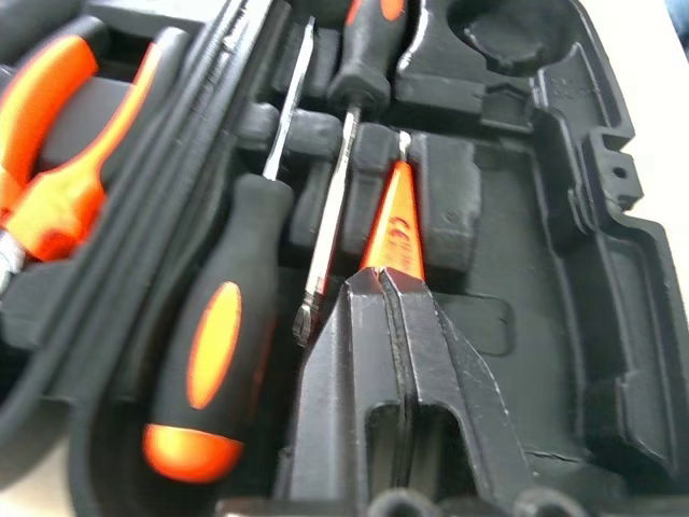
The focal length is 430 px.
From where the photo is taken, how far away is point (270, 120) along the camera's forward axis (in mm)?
147

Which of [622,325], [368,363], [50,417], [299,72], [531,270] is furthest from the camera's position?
[299,72]

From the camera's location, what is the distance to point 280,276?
128 mm

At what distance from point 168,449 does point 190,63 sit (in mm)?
129

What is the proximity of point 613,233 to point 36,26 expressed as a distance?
0.217 meters

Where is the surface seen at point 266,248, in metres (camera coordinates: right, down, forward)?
(-0.022, -0.004, 0.121)

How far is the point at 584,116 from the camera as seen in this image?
0.521ft

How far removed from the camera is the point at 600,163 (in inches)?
5.41

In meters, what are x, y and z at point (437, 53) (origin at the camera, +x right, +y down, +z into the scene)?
(0.038, -0.084, 0.171)

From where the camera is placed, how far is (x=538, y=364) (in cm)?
12.5

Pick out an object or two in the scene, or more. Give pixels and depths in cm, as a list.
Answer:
- small orange tester screwdriver [395,220]: 12.3 cm

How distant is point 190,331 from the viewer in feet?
0.336

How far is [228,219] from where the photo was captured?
126mm

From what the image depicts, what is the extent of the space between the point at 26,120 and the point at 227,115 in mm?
62

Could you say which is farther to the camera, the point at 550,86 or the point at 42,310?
the point at 550,86

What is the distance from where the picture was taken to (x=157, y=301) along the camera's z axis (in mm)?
108

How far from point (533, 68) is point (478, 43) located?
27 millimetres

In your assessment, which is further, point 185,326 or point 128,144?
point 128,144
